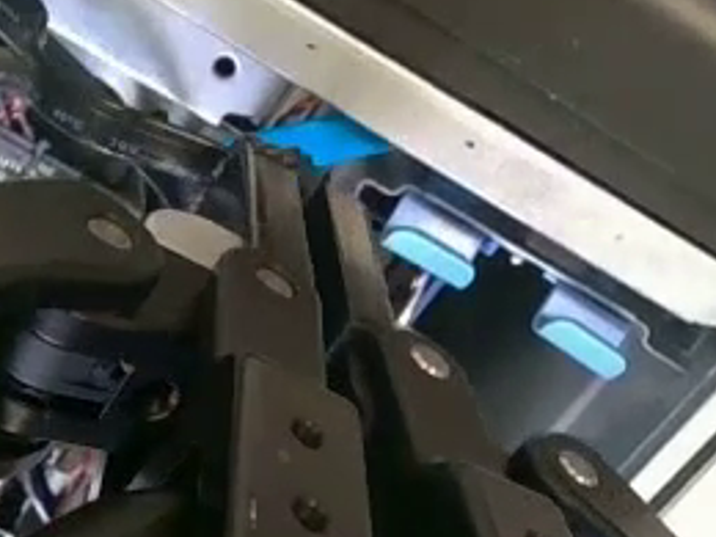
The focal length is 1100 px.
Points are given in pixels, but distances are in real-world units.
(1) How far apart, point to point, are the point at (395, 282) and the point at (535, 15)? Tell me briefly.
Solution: 2.3 inches or so.
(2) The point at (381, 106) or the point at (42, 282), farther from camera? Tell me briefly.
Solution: The point at (381, 106), by depth.
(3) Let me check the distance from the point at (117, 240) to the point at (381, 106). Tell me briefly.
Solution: Best guess: 2.4 inches.
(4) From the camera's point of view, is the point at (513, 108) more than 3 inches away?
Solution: Yes.
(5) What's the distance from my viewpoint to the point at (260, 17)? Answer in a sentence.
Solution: It's about 6.3 inches away.
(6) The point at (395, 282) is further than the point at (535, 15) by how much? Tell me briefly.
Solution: Roughly 1.6 inches farther from the camera.
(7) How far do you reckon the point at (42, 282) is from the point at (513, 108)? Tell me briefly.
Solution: About 3.4 inches.
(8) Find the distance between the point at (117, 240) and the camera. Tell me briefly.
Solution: Approximately 4.5 inches.
